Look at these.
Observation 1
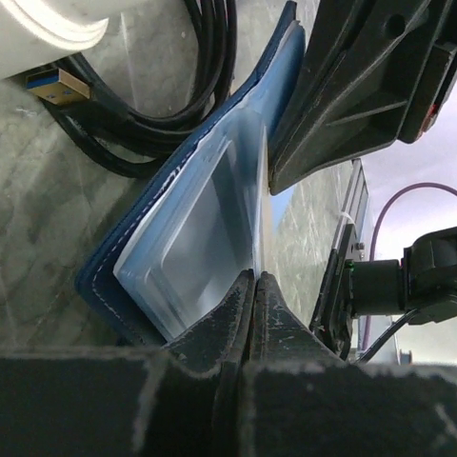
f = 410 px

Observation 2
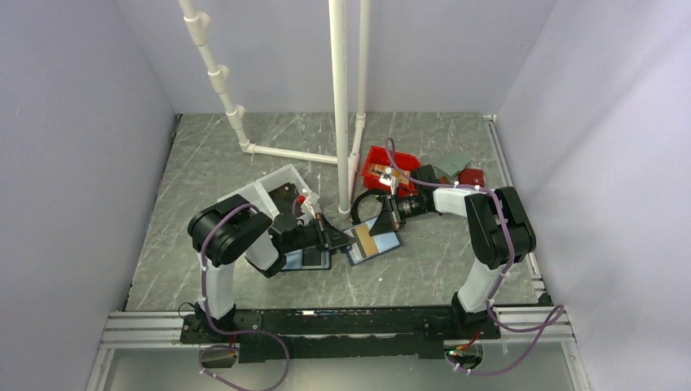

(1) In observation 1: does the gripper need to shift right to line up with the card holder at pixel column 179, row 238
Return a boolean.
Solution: false
